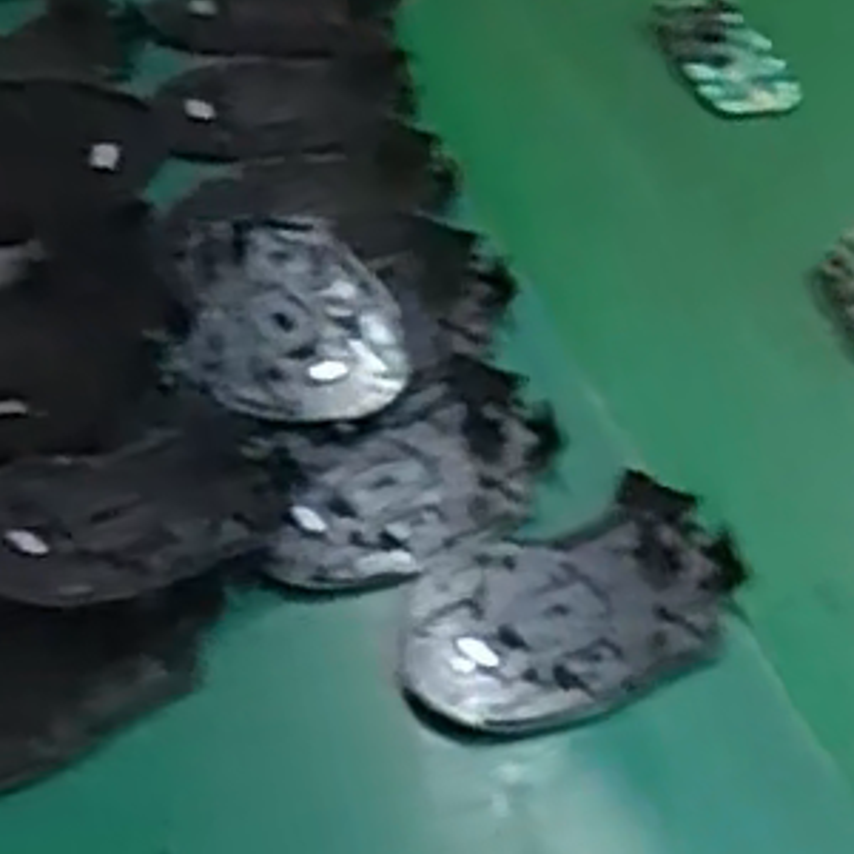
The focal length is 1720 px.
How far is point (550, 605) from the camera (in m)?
0.542
